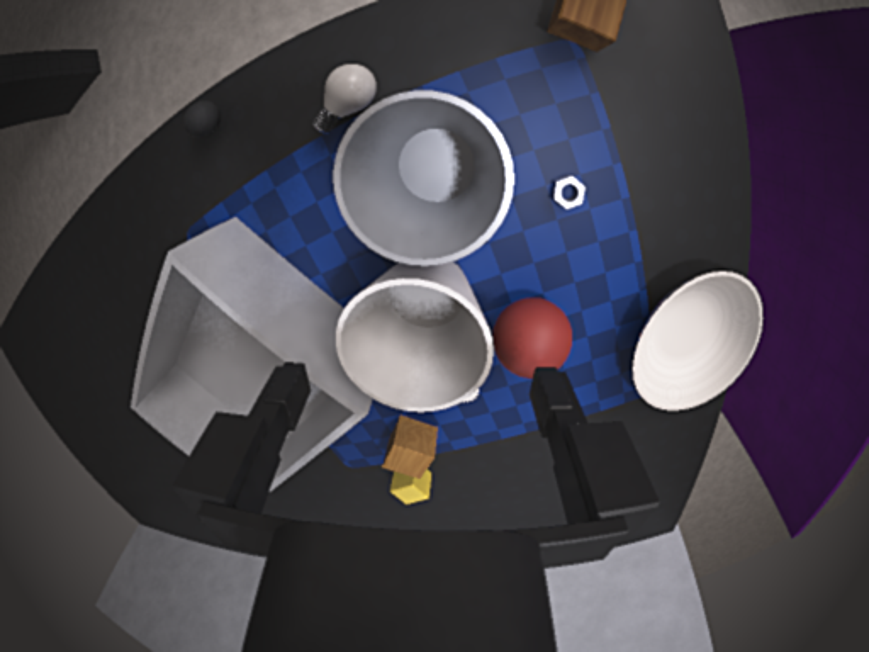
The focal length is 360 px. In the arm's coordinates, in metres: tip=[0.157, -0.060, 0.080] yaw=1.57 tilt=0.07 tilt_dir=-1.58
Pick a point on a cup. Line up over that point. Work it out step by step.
Cup: at (416, 338)
Spot straight below the gripper: (438, 279)
Error right in the image ≈ -0.014 m
Error up in the image ≈ -0.042 m
Image right, in the arm's axes = (cos(yaw), sin(yaw)) = (cos(1.57), sin(1.57)) = (0.001, 1.000)
Image up, in the arm's axes = (-sin(yaw), cos(yaw)) = (-1.000, 0.001)
Move = error right × image right + error up × image up = -0.014 × (0.001, 1.000) + (-0.042) × (-1.000, 0.001) = (0.042, -0.014) m
New position = tip + move = (0.157, -0.060) + (0.042, -0.014) = (0.199, -0.074) m
Distance to move = √(0.042² + (-0.014)²) = 0.044 m
Lined up before the move (within 0.02 m)? 0.044 ≥ 0.02, so no
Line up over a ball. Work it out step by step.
Ball: at (532, 337)
Spot straight below the gripper: (438, 279)
Error right in the image ≈ 0.063 m
Error up in the image ≈ -0.015 m
Image right, in the arm's axes = (cos(yaw), sin(yaw)) = (cos(1.57), sin(1.57)) = (0.001, 1.000)
Image up, in the arm's axes = (-sin(yaw), cos(yaw)) = (-1.000, 0.001)
Move = error right × image right + error up × image up = 0.063 × (0.001, 1.000) + (-0.015) × (-1.000, 0.001) = (0.015, 0.063) m
New position = tip + move = (0.157, -0.060) + (0.015, 0.063) = (0.172, 0.003) m
Distance to move = √(0.015² + 0.063²) = 0.065 m
Lined up before the move (within 0.02 m)? 0.065 ≥ 0.02, so no
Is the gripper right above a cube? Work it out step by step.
Cube: at (588, 21)
Spot straight below the gripper: (438, 279)
Error right in the image ≈ 0.084 m
Error up in the image ≈ 0.178 m
Image right, in the arm's axes = (cos(yaw), sin(yaw)) = (cos(1.57), sin(1.57)) = (0.001, 1.000)
Image up, in the arm's axes = (-sin(yaw), cos(yaw)) = (-1.000, 0.001)
Move = error right × image right + error up × image up = 0.084 × (0.001, 1.000) + 0.178 × (-1.000, 0.001) = (-0.178, 0.084) m
New position = tip + move = (0.157, -0.060) + (-0.178, 0.084) = (-0.021, 0.024) m
Distance to move = √((-0.178)² + 0.084²) = 0.197 m
Lined up (within 0.02 m)? 0.197 ≥ 0.02, so no
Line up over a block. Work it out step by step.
Block: at (411, 447)
Spot straight below the gripper: (438, 279)
Error right in the image ≈ -0.019 m
Error up in the image ≈ -0.146 m
Image right, in the arm's axes = (cos(yaw), sin(yaw)) = (cos(1.57), sin(1.57)) = (0.001, 1.000)
Image up, in the arm's axes = (-sin(yaw), cos(yaw)) = (-1.000, 0.001)
Move = error right × image right + error up × image up = -0.019 × (0.001, 1.000) + (-0.146) × (-1.000, 0.001) = (0.146, -0.019) m
New position = tip + move = (0.157, -0.060) + (0.146, -0.019) = (0.303, -0.079) m
Distance to move = √(0.146² + (-0.019)²) = 0.147 m
Lined up before the move (within 0.02 m)? 0.147 ≥ 0.02, so no
